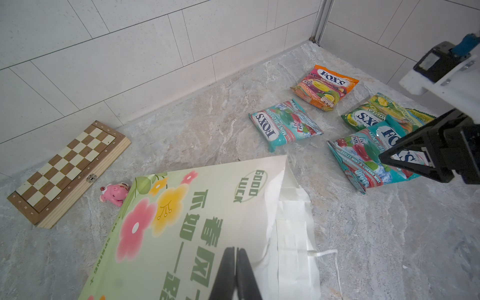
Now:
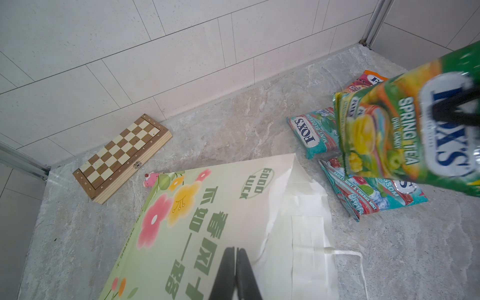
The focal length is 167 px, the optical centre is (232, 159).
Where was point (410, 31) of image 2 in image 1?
[349, 30]
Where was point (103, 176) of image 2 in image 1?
[48, 196]
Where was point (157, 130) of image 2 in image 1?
[113, 138]
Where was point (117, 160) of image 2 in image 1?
[65, 175]
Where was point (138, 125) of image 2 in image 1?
[89, 134]
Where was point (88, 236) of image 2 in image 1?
[36, 268]
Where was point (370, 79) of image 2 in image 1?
[320, 73]
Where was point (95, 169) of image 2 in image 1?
[38, 190]
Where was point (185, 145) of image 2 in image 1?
[146, 151]
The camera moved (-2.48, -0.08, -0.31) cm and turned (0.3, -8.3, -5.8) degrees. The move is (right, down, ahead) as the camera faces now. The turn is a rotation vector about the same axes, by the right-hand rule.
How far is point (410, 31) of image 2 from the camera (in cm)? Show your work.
In image 1: (349, 30)
Lens distortion: small, but non-square pixels can throw off triangulation
Depth ≈ 52.9 cm
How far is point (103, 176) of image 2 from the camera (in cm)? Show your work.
In image 1: (48, 196)
Lens distortion: small
Corrected for the turn = (48, 196) rotated by (-0.3, 8.3, 5.8) degrees = (92, 177)
Disparity in x = 92 − 103 = -11 px
Pixels from centre = 92 − 232 = -140 px
Depth = (focal length × move right − pixels from centre × move ahead) / disparity = (167 × (-2.48) − (-140) × (-0.31)) / (-11) = (-414.16 − 43.4) / (-11) = -457.56 / (-11) = 41.6 cm
